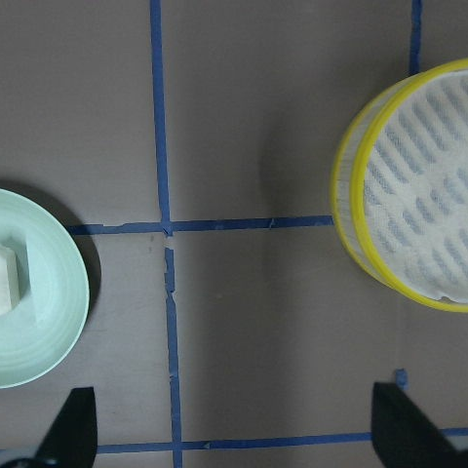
Q1. Along the approach vector, what's the offset from the TCP to the plate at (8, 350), in mm?
A1. ~295 mm

Q2. How far laterally do the gripper fingers have to travel to be aligned with the plate, in mm?
A2. 208 mm left

